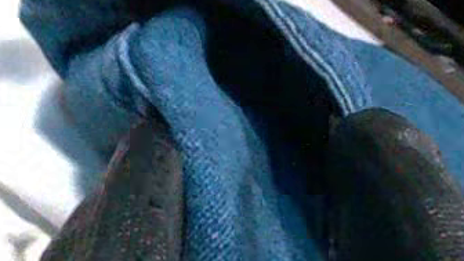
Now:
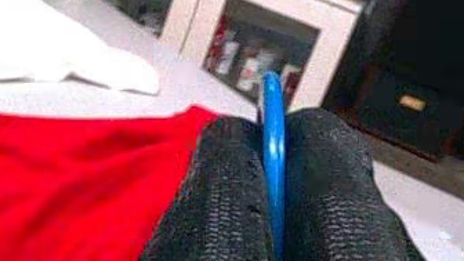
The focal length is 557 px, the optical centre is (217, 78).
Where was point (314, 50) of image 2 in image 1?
out of view
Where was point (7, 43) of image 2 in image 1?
out of view
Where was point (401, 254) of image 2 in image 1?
on the gripper
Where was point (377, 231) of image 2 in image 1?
on the gripper
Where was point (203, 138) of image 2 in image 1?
on the gripper
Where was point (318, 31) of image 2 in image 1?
out of view
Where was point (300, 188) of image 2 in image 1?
on the gripper
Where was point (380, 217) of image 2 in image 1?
on the gripper
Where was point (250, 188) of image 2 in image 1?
on the gripper
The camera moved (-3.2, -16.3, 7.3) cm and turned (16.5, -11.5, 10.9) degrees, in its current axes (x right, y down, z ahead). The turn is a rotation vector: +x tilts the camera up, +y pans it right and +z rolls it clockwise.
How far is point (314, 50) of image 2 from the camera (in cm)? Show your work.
In image 1: out of view, so can't triangulate
Depth ≈ 127.6 cm
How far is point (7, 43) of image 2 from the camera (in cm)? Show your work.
In image 1: out of view, so can't triangulate
Depth ≈ 70.0 cm
